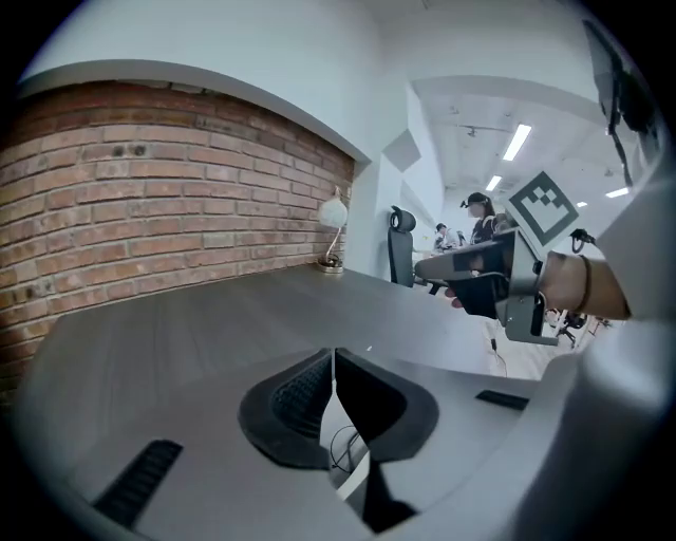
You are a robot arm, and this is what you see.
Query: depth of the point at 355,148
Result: approximately 712 mm
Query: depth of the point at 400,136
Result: approximately 719 mm
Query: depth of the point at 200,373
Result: approximately 178 mm
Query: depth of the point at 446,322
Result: approximately 398 mm
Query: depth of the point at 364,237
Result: approximately 988 mm
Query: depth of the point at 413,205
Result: approximately 2050 mm
